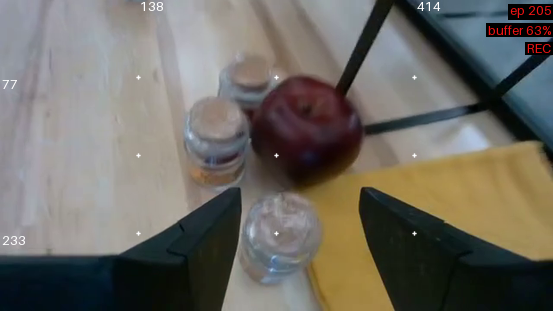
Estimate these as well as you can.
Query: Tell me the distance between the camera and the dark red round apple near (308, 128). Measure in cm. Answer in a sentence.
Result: The dark red round apple near (308, 128) sits 15.2 centimeters from the camera.
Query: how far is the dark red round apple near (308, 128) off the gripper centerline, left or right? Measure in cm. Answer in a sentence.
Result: Compared with the fingertips, the dark red round apple near (308, 128) sits off to the side by 0.7 centimeters right.
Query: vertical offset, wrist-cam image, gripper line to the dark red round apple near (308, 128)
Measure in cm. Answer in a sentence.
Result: Measured in the wrist cam image, the dark red round apple near (308, 128)'s vertical distance from the end effector's aim line is 1.5 centimeters up.
